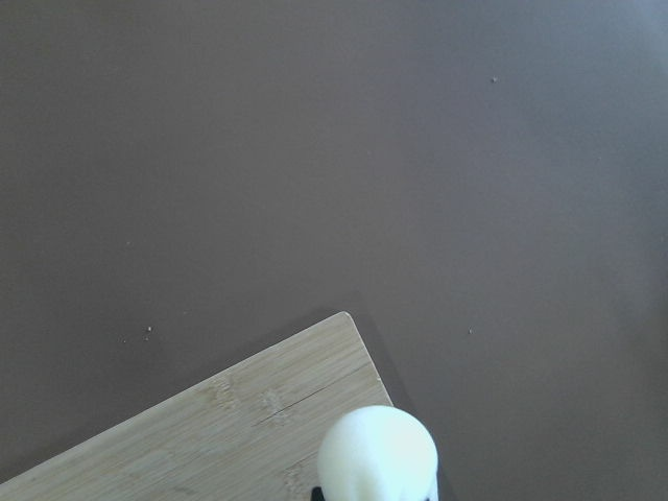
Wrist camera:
Q: From where this photo was taken, how far away is the surface at x=81, y=227? No need to be exact. Reply in plain English.
A: 285mm from the camera.
Q: The surface at x=389, y=303 is how far from the surface at x=81, y=227? No need to be exact. Reply in plain English.
A: It comes to 193mm.
Q: Looking at this photo, what's the depth of the surface at x=401, y=290? No need to be exact. Reply in plain English.
A: It's roughly 318mm from the lens.
Q: How far does the surface at x=604, y=335 lie from the point of view of this shot? No need to be exact. Reply in plain English.
A: Roughly 343mm from the viewpoint.
